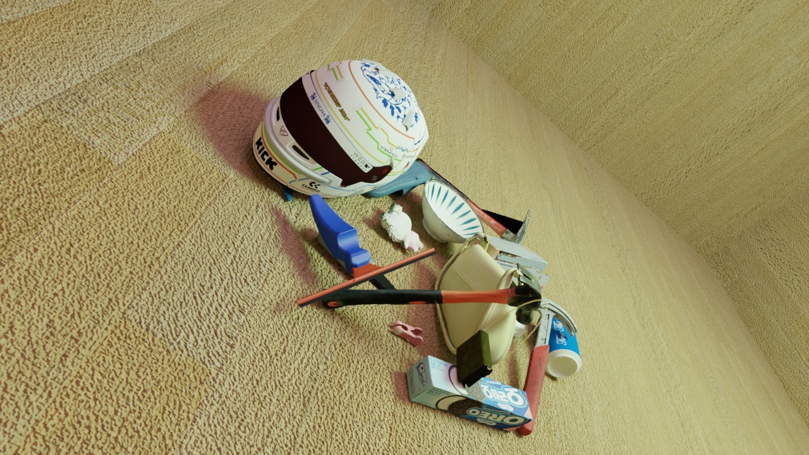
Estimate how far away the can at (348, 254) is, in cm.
97.3
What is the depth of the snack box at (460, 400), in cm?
92.6
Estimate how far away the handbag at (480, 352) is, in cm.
86.4
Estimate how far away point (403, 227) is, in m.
1.133
